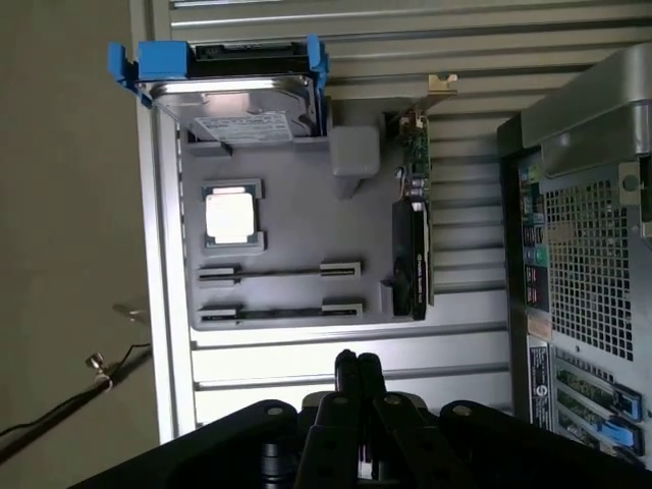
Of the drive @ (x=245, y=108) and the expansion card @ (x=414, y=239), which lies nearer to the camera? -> The closer one is the drive.
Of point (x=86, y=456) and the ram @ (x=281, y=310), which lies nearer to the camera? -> The closer one is the ram @ (x=281, y=310).
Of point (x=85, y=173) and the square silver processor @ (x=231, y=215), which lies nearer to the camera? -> The closer one is the square silver processor @ (x=231, y=215).
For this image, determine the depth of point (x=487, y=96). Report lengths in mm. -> 371 mm, roughly.
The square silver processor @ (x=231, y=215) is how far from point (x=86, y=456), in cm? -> Approximately 125.6 cm.
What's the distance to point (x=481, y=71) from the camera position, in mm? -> 371 mm from the camera.
